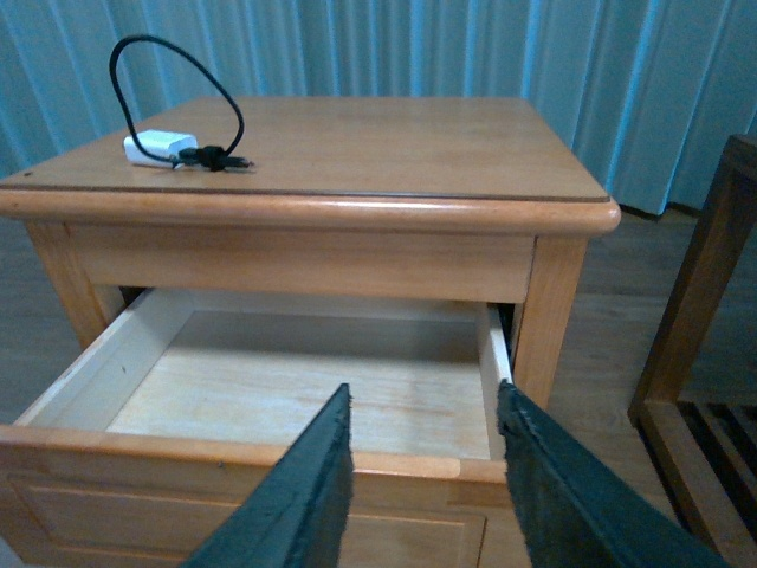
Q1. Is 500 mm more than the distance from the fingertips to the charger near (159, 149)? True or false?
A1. True.

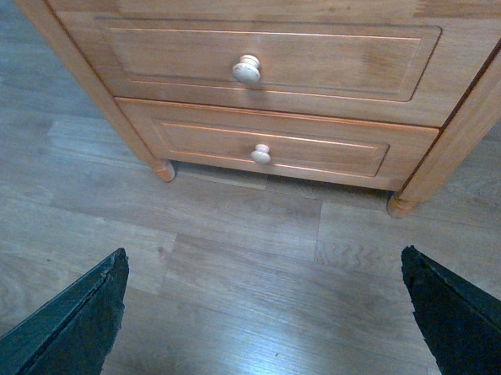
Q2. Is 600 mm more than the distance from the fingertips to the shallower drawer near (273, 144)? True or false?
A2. True.

